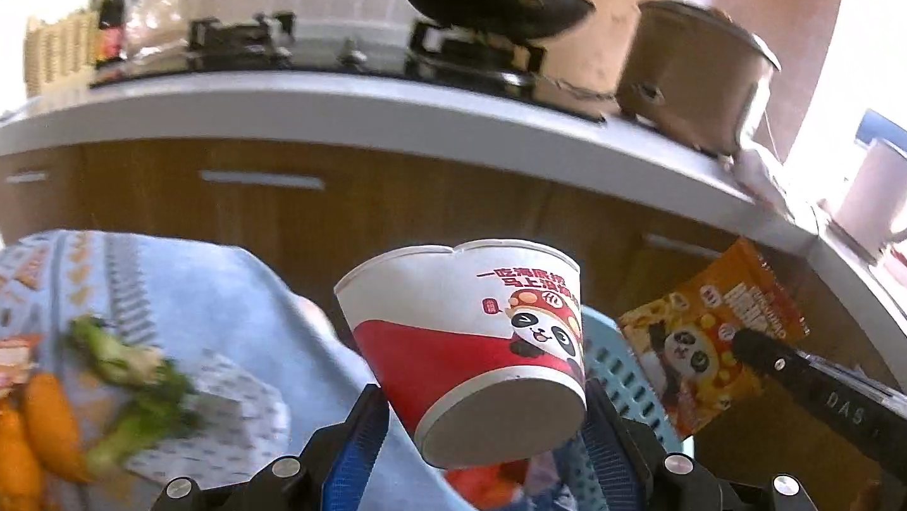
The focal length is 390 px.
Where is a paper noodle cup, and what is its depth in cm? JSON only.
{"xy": [479, 346], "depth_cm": 9.9}
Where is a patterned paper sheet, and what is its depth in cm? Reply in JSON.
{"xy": [232, 419], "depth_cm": 15.7}
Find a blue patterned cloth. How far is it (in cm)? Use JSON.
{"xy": [219, 292], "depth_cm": 22.3}
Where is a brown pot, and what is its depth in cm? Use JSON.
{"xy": [694, 71], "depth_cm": 46.7}
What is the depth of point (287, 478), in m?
0.068
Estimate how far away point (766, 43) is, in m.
0.711
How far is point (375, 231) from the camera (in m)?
0.399
